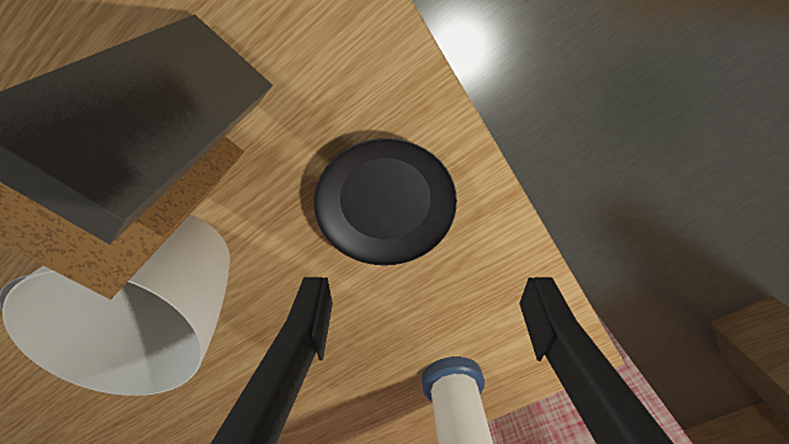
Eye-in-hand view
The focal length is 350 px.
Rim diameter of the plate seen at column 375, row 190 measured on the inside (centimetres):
14.2
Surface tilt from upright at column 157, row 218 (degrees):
0
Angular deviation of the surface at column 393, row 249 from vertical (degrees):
64
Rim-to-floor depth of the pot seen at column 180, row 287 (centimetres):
12.0
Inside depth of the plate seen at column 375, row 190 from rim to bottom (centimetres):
1.6
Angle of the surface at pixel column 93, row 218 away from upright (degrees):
74
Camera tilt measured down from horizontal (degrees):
59
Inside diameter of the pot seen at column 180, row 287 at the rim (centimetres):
14.2
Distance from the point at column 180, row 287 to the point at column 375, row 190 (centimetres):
19.2
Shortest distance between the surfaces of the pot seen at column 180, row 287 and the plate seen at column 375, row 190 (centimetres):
10.4
